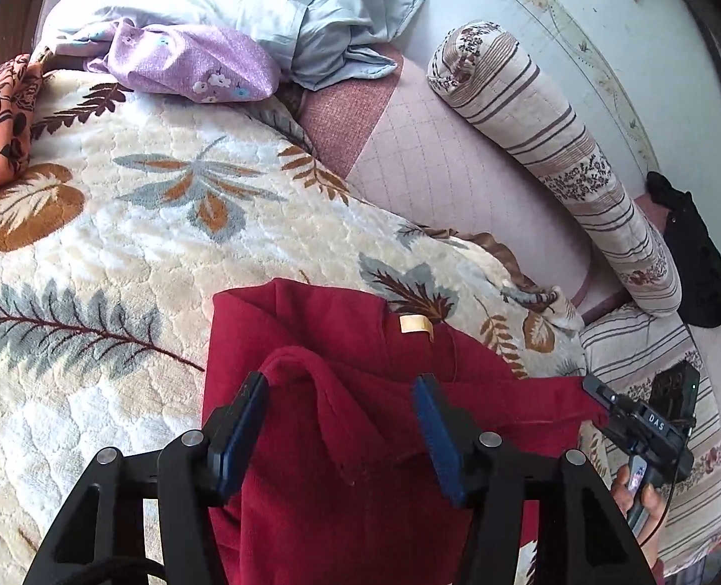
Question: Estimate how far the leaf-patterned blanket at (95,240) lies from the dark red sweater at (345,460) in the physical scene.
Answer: 0.225 meters

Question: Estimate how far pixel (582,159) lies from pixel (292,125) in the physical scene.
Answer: 0.408 meters

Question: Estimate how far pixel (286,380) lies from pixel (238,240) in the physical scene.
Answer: 0.162 meters

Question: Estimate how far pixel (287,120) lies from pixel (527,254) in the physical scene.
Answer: 0.484 meters

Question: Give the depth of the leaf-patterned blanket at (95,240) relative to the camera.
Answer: 0.164 meters

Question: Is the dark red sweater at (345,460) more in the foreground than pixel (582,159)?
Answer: yes

